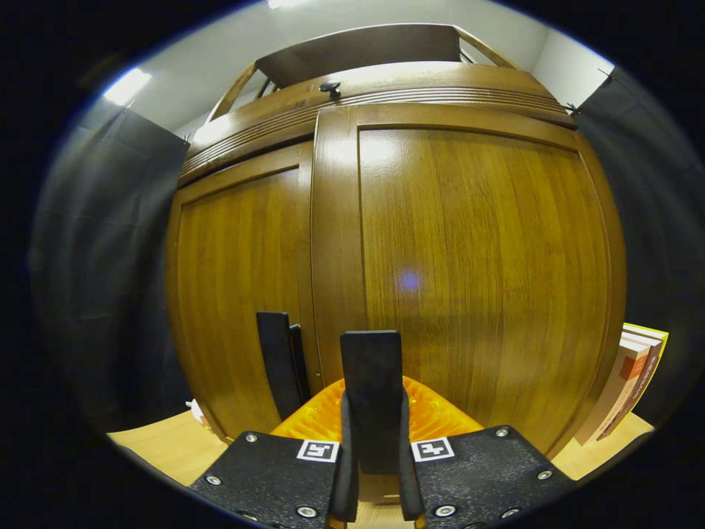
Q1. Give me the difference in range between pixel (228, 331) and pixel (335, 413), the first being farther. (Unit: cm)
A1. 14.3 cm

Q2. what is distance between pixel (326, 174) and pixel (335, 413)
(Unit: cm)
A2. 17.5 cm

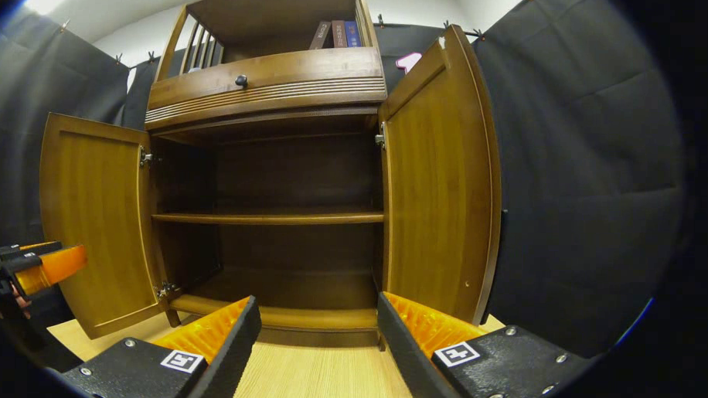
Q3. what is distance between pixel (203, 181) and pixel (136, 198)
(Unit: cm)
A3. 29.2 cm

